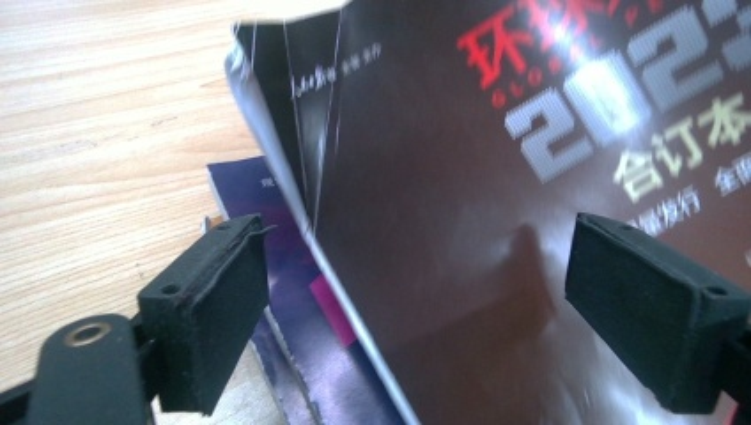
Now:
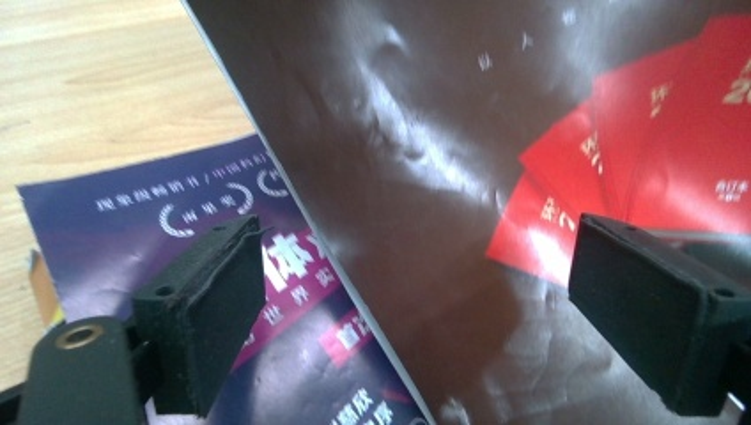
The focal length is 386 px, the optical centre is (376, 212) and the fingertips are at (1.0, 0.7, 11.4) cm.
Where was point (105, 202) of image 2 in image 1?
[266, 181]
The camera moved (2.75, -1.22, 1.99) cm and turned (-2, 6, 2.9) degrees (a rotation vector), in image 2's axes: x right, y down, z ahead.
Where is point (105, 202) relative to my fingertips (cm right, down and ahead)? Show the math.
Same point in image 1: (266, 181)
Lens distortion: small
Corrected for the turn = (266, 181) rotated by (2, -6, -2.9) degrees = (218, 173)
Disparity in x = 218 − 105 = 113 px
Pixels from centre = 218 − 376 = -158 px
Depth = (focal length × move right − pixels from centre × move ahead) ÷ disparity = (386 × 2.75 − (-158) × 1.99) ÷ 113 = (1061.5 − (-314.42)) ÷ 113 = 1375.92 ÷ 113 = 12.2 cm
Right of the camera = (x − centre x) × depth ÷ focal length = (105 − 376) × 12.2 ÷ 386 = -8.6 cm
Down from the camera = (y − centre y) × depth ÷ focal length = (202 − 212) × 12.2 ÷ 386 = -0.3 cm
Offset = (right, down, depth) − fingertips = (-8.6, -0.3, 12.2) − (1.0, 0.7, 11.4) = (-9.6, -1.0, 0.8) cm
If I closed now, would that point be between the fingertips? no
